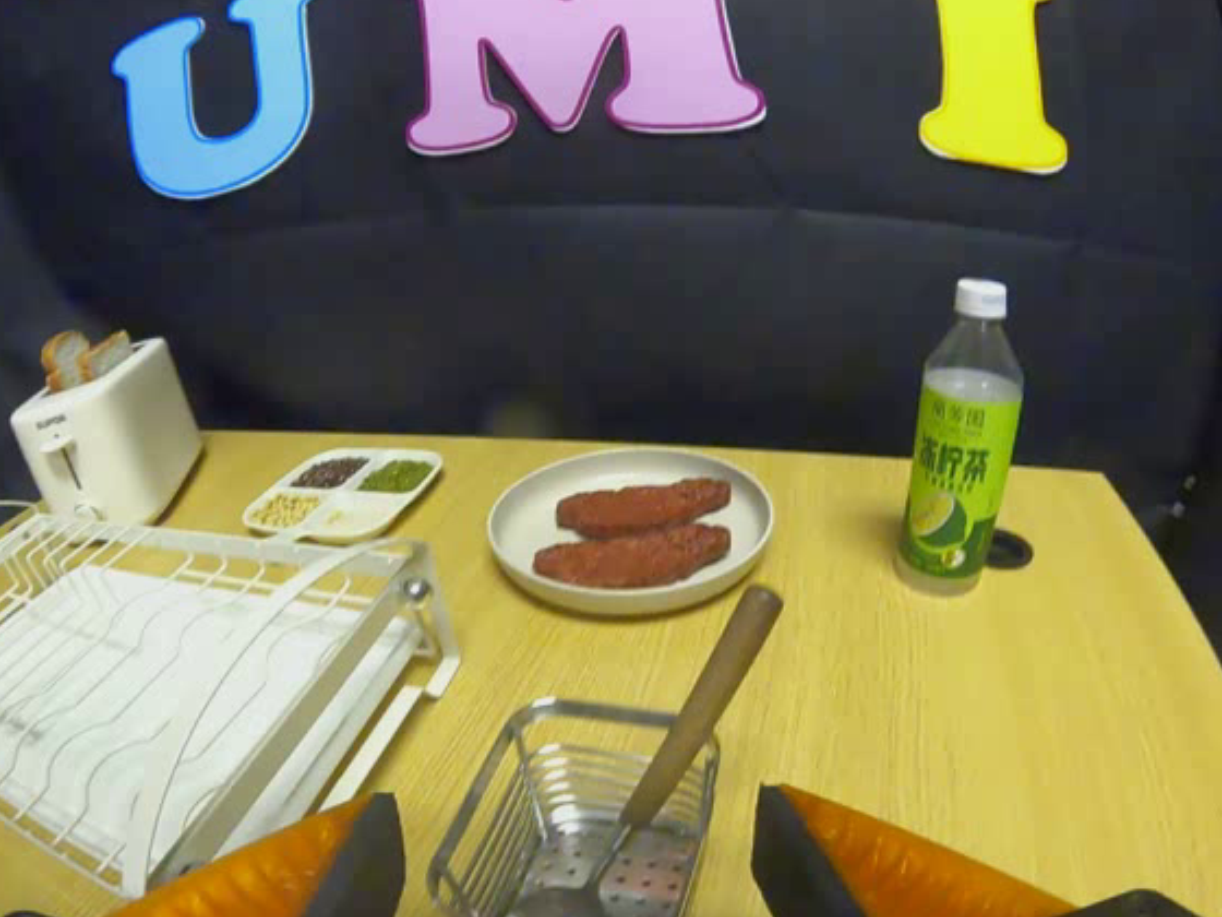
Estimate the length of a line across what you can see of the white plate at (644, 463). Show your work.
Actual span ≈ 19.9 cm
Edges: (489, 531), (771, 531)
Apparent span = 771 - 489 = 282 px
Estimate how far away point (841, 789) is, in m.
0.298
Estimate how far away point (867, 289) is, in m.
0.611
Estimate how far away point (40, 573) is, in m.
0.527
